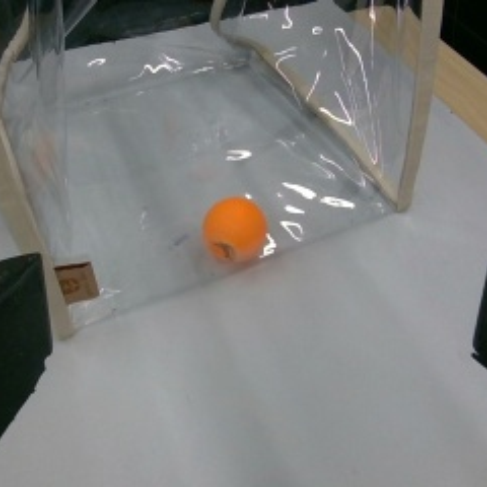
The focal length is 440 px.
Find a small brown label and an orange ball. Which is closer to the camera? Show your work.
Small brown label: at (78, 279), depth ≈ 22.1 cm
Orange ball: at (236, 222), depth ≈ 26.8 cm
Compare the depths: 22.1 < 26.8
Closer to the camera: small brown label
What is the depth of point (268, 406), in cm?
23.4
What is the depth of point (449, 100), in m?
0.42
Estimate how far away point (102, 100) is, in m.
0.37
